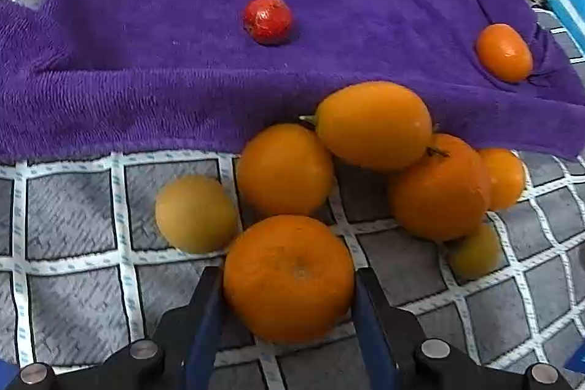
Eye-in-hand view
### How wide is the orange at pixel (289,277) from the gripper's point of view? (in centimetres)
3.8 centimetres

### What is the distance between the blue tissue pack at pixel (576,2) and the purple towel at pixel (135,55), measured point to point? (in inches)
16.9 inches

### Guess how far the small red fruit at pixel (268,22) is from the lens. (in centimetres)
16.6 centimetres

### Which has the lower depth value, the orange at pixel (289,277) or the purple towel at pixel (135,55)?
the orange

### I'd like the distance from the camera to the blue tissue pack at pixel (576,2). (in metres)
0.288 metres

